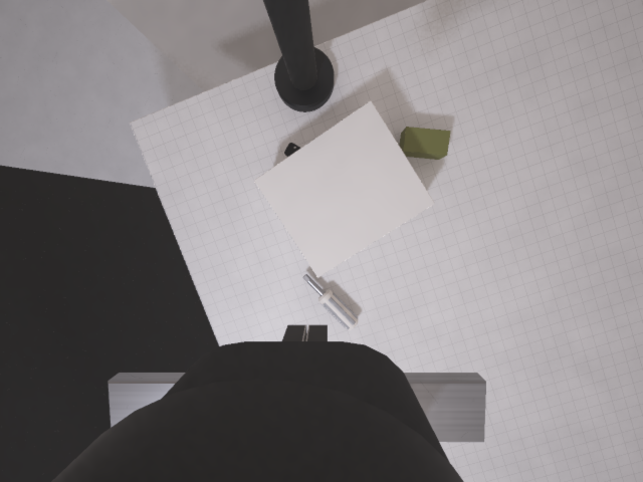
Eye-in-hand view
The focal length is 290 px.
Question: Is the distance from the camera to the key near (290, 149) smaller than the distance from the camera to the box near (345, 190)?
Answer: No

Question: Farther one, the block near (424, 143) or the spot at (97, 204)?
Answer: The spot at (97, 204)

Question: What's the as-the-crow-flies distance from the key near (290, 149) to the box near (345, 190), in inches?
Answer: 5.3 inches

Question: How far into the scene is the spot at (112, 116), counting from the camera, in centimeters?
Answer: 113.2 centimeters

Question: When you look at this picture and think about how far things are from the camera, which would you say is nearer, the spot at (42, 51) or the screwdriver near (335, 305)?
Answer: The screwdriver near (335, 305)

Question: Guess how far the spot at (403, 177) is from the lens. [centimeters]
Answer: 37.5 centimeters

